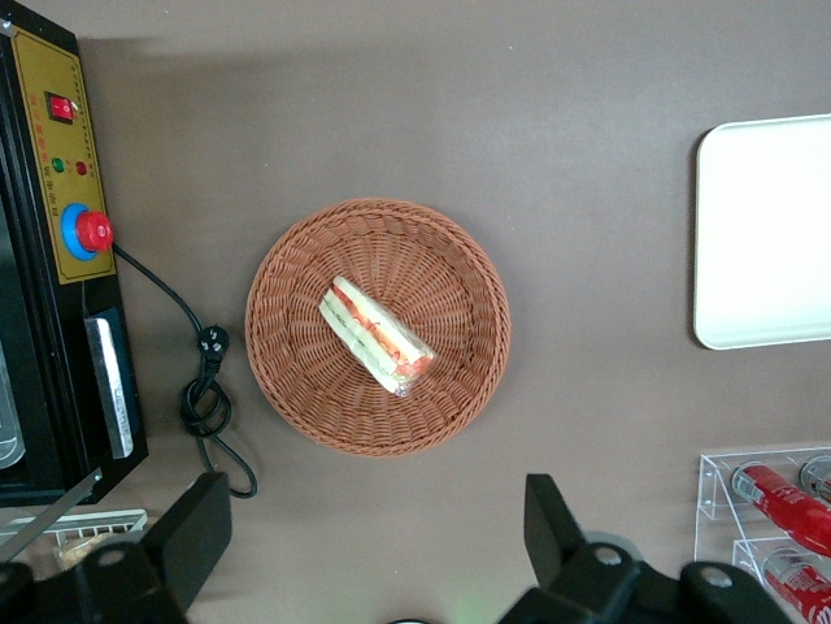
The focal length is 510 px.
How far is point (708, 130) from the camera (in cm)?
57.2
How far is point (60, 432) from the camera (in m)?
0.49
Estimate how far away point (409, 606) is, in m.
0.70
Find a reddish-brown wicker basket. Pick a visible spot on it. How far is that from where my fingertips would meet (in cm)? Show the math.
Where the fingertips would meet: at (381, 480), depth ≈ 16.3 cm
Reddish-brown wicker basket: at (403, 252), depth ≈ 57.9 cm
Ahead = object depth - fingertip depth = 57.9 - 16.3 = 41.6 cm
Right of the fingertips ≈ -0.6 cm
Down from the fingertips ≈ -12.8 cm
Straight-line distance = √(ahead² + right² + down²) = √(41.6² + (-0.6)² + (-12.8)²) = 43.5 cm
